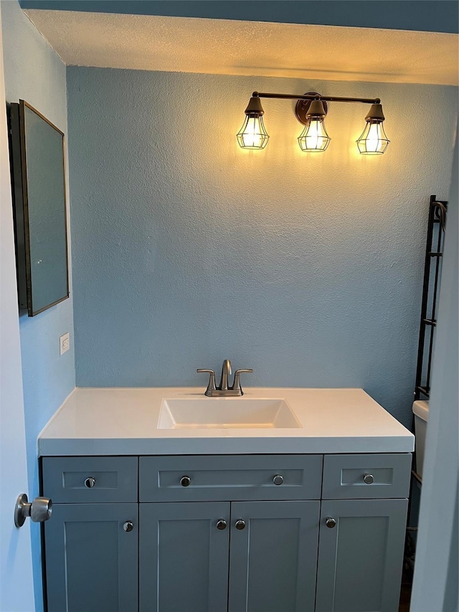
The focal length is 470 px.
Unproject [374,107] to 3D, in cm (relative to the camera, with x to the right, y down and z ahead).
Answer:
(62, -86, 203)

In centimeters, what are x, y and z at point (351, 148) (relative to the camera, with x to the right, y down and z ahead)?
(57, -73, 219)

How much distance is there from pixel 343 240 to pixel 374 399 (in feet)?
2.66

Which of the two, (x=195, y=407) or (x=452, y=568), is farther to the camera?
(x=195, y=407)

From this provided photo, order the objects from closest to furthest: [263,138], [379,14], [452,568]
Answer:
[452,568], [379,14], [263,138]

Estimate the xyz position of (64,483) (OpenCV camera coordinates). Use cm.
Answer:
(-61, 65, 172)

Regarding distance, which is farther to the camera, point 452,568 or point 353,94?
point 353,94

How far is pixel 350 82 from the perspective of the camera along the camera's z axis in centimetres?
215

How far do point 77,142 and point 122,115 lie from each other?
0.77 feet

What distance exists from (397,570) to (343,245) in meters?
1.40

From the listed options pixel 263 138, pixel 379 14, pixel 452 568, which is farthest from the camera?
pixel 263 138

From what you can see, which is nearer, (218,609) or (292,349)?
(218,609)

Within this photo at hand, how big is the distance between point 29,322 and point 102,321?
0.62 metres

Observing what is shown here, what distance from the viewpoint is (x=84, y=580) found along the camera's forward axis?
1771mm

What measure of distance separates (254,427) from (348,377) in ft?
1.87

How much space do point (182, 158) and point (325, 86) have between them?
2.40 feet

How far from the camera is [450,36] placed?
162 cm

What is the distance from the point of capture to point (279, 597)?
6.06 feet

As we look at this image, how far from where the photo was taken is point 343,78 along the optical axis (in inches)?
82.9

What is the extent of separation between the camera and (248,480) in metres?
1.78

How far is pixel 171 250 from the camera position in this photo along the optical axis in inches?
86.4

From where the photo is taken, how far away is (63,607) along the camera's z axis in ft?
5.83

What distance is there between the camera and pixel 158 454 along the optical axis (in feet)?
5.67
